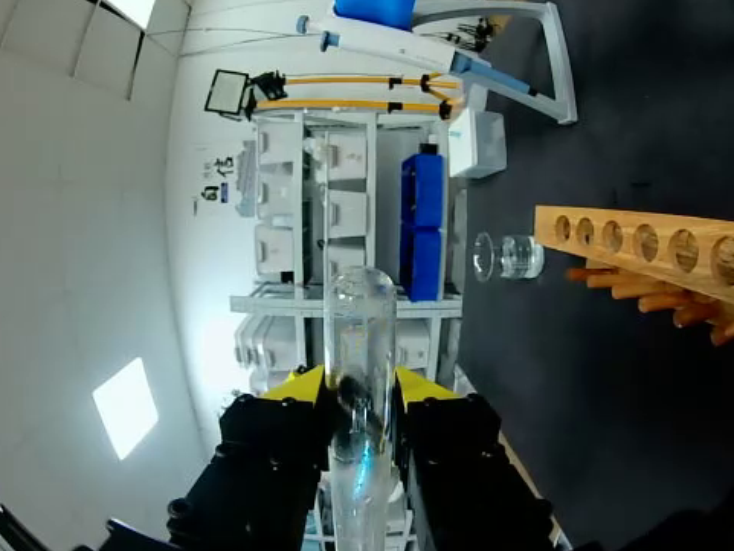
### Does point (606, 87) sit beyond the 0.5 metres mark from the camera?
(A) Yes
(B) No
B

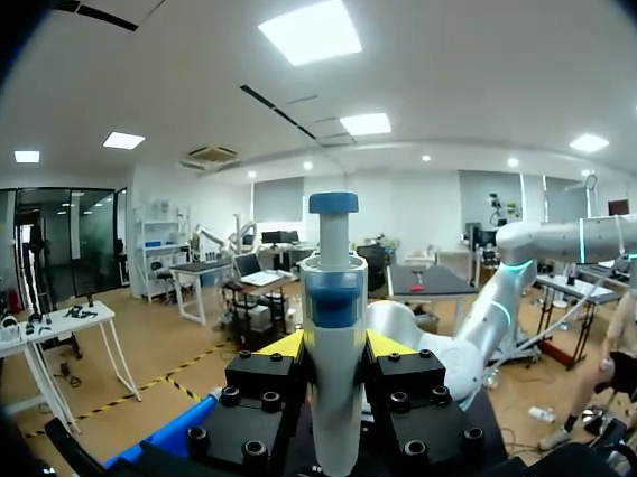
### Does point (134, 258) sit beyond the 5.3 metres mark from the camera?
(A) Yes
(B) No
B

